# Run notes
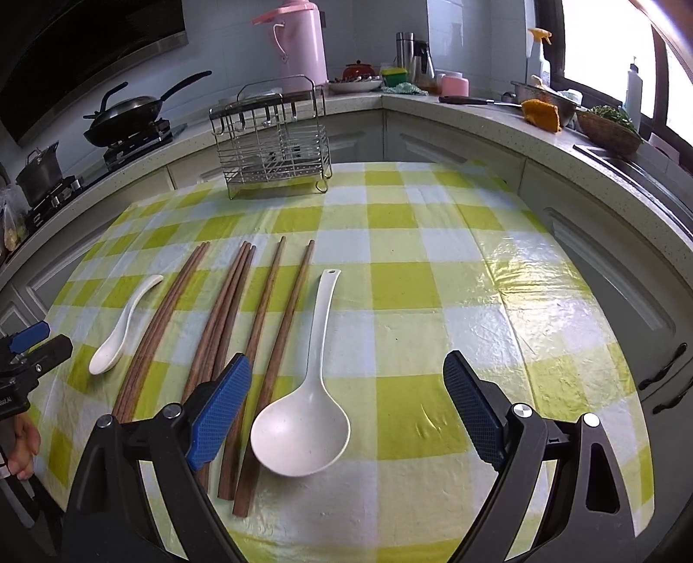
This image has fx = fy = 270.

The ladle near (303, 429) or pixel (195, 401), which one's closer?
Pixel (195, 401).
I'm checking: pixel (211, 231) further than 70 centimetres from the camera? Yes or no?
No.
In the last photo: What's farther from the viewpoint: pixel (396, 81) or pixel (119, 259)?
Pixel (396, 81).
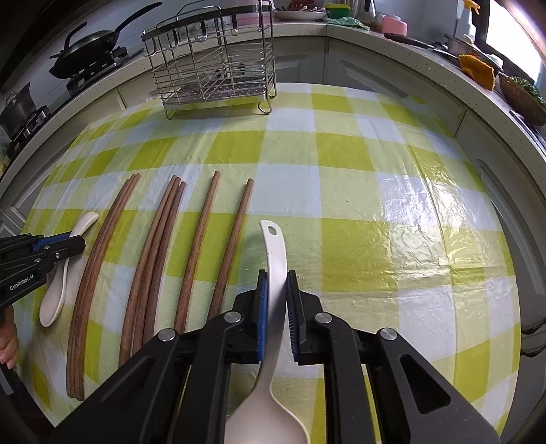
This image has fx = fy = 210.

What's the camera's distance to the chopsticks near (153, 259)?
Approximately 14.4 centimetres.
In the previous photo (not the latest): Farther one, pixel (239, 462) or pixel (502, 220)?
Pixel (502, 220).
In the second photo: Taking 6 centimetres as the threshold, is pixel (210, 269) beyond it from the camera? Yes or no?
Yes.
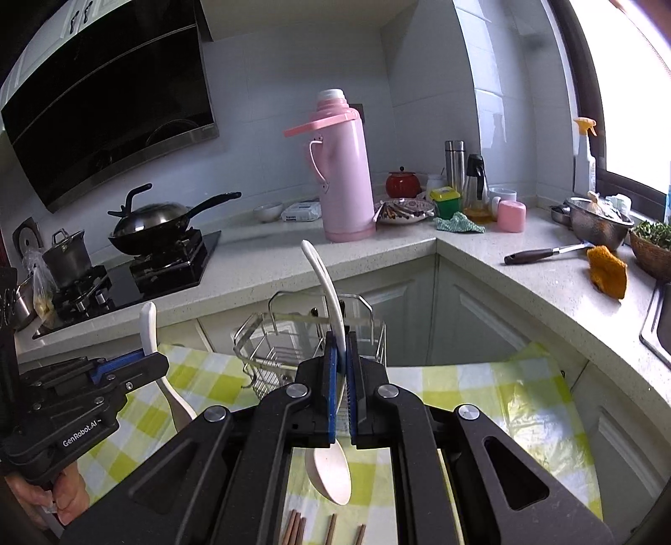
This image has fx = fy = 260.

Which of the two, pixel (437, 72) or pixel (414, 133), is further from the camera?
Pixel (414, 133).
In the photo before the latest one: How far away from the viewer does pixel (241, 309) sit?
Approximately 8.6 centimetres.
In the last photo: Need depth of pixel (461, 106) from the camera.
Approximately 59.7 centimetres.
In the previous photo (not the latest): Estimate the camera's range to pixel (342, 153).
Approximately 19.9 centimetres.
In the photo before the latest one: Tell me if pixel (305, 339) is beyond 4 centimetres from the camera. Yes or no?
Yes.
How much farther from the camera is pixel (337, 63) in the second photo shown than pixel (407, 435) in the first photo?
31.7 centimetres.
